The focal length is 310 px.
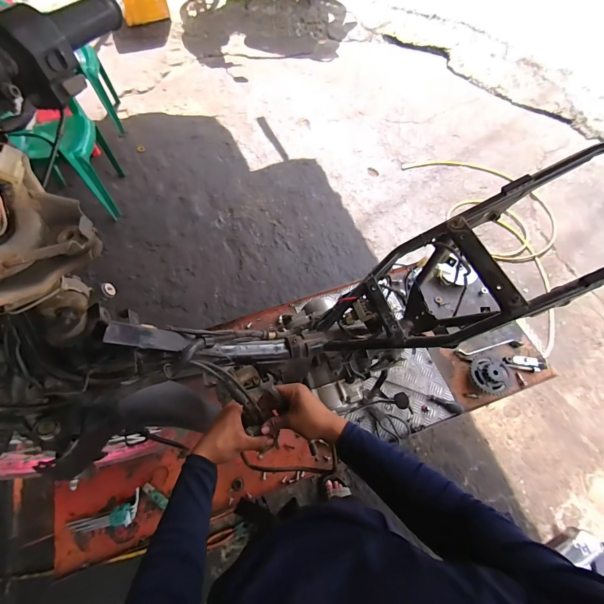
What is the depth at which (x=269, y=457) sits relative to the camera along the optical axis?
99.1cm

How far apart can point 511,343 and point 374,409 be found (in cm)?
59.9

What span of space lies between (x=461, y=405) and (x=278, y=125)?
2381 millimetres

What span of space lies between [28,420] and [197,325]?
3.949ft

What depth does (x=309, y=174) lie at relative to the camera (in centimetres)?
220.9

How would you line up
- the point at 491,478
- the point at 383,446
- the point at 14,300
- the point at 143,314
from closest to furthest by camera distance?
the point at 14,300 → the point at 383,446 → the point at 491,478 → the point at 143,314

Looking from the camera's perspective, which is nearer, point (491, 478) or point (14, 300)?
point (14, 300)

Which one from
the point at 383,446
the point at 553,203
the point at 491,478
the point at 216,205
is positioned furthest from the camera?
the point at 553,203

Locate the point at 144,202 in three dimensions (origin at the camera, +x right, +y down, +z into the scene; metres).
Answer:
(-1.038, -0.654, 2.018)

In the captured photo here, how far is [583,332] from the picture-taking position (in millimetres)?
1737

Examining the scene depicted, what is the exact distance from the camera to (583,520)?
1269 mm

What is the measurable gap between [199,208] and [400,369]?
1.61 m

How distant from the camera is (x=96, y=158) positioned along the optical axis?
2194mm

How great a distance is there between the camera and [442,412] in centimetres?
105.1

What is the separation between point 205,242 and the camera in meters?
1.92

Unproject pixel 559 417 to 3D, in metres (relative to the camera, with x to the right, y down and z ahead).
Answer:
(1.196, 0.537, 1.477)

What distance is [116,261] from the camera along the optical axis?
71.34 inches

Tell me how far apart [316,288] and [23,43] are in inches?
61.50

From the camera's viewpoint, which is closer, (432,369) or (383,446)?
(383,446)

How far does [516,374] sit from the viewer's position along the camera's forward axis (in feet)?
3.66

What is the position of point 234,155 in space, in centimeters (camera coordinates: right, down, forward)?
(-50.7, -109.7, 231.3)

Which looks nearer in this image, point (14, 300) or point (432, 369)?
point (14, 300)

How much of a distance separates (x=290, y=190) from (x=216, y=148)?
28.43 inches
